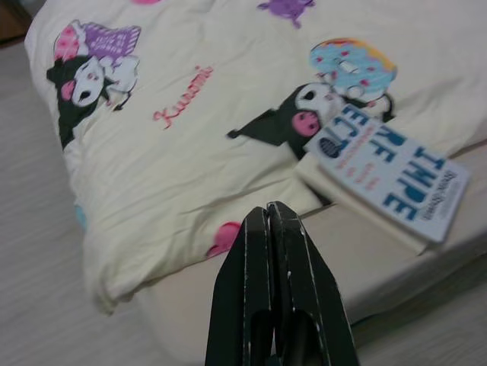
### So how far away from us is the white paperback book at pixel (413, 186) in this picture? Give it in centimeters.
41.4 centimeters

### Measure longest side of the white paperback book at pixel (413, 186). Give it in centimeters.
19.9 centimeters

